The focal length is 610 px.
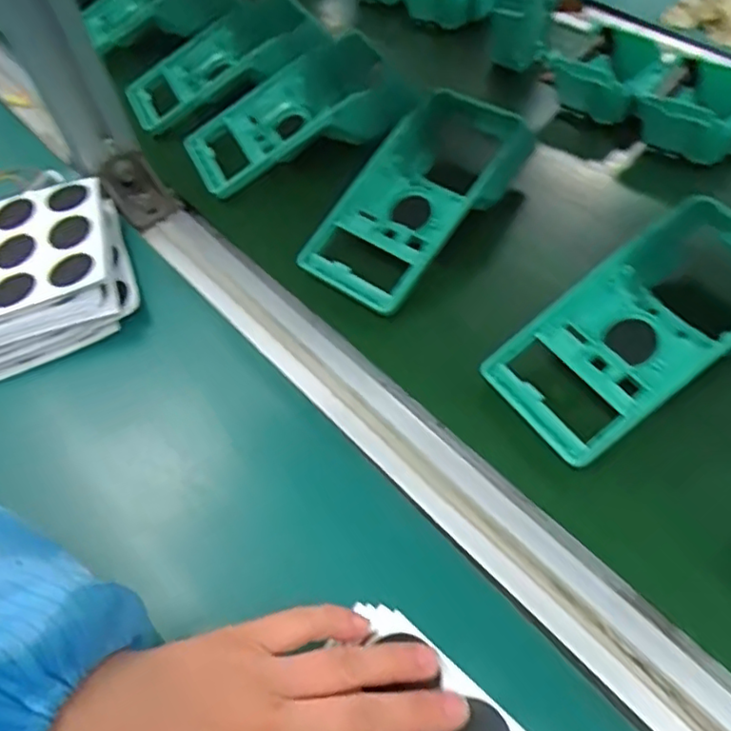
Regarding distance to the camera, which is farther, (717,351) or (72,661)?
(717,351)

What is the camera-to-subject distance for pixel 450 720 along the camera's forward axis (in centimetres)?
25.0

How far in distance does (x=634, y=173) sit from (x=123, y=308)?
0.399 metres

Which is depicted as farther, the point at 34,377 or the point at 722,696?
the point at 34,377

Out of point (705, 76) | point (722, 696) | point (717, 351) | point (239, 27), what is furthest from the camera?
point (239, 27)

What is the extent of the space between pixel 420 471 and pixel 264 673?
134 millimetres

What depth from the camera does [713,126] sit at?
1.442ft

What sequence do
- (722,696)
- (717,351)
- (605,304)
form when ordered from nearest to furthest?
(722,696) < (717,351) < (605,304)

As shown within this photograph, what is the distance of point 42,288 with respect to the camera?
37.1cm

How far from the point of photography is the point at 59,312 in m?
0.375

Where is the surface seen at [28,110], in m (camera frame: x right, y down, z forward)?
(-0.318, -0.240, 0.577)

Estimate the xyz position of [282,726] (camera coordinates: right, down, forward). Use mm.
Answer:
(-31, 134, 227)

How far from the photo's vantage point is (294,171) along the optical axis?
1.617 ft

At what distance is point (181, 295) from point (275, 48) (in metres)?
0.244

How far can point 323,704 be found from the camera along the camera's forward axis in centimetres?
23.7

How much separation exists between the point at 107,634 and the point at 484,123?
0.431m

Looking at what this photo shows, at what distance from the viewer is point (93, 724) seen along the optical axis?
21.0 cm

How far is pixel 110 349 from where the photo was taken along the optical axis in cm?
38.9

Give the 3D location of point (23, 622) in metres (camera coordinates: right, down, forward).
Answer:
(-0.117, 0.088, 0.209)

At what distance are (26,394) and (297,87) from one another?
12.58 inches

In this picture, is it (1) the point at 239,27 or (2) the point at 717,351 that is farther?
(1) the point at 239,27

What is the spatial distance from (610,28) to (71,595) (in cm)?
56.8

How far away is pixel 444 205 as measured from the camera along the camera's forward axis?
16.66 inches
